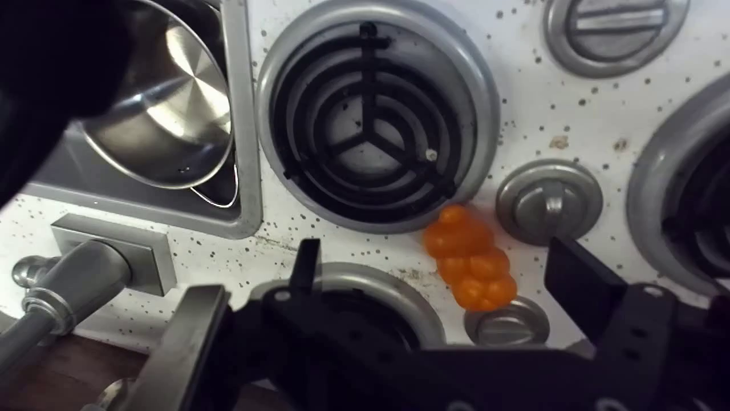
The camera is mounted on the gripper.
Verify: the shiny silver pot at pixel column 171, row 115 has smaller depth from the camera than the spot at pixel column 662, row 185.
No
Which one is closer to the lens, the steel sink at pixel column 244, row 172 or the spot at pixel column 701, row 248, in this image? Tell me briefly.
The spot at pixel column 701, row 248 is closest.
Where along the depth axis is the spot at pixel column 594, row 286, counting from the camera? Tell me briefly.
Its depth is about 12.7 cm.
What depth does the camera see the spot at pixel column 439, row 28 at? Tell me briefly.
It's roughly 19.4 cm from the lens.
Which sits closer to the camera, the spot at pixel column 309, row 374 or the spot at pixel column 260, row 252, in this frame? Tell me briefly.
That's the spot at pixel column 309, row 374.
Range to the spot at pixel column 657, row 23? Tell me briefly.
That's 17.4 cm.
